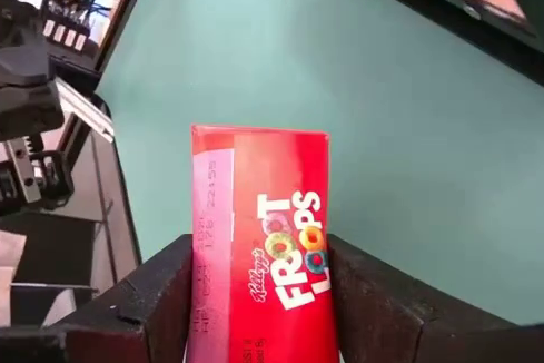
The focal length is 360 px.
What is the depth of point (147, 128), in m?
0.419
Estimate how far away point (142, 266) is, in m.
0.083
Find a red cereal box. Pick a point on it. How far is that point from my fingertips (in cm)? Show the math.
Where the fingertips would meet: pixel (265, 252), depth ≈ 10.9 cm
Red cereal box: pixel (261, 350), depth ≈ 8.2 cm
Ahead = object depth − fingertip depth = 8.2 − 10.9 = -2.7 cm
Right of the fingertips ≈ -0.3 cm
Down from the fingertips ≈ 1.8 cm
Distance = √(ahead² + right² + down²) = √((-2.7)² + (-0.3)² + 1.8²) = 3.3 cm
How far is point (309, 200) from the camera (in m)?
0.092
